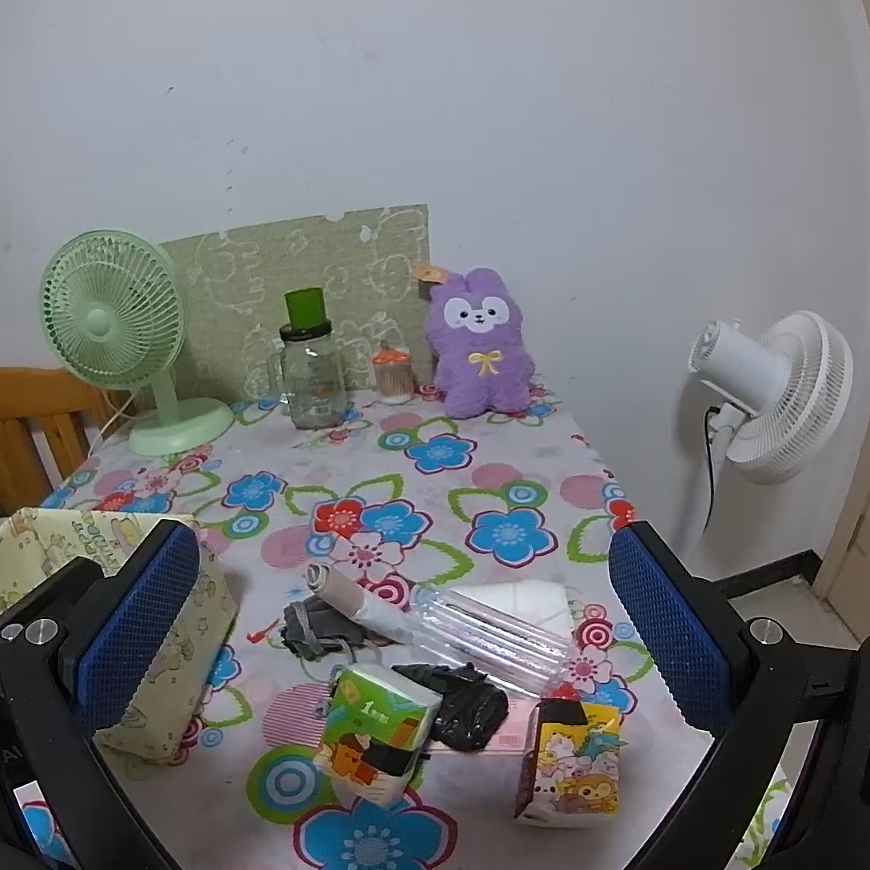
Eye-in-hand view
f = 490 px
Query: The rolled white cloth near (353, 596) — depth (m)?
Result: 0.284 m
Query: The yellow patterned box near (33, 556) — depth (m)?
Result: 0.327 m
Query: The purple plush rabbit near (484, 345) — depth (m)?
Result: 0.657 m
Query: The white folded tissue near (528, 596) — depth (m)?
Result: 0.310 m
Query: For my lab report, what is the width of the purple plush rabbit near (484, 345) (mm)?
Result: 128 mm
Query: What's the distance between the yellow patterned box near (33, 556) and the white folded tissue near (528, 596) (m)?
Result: 0.416 m
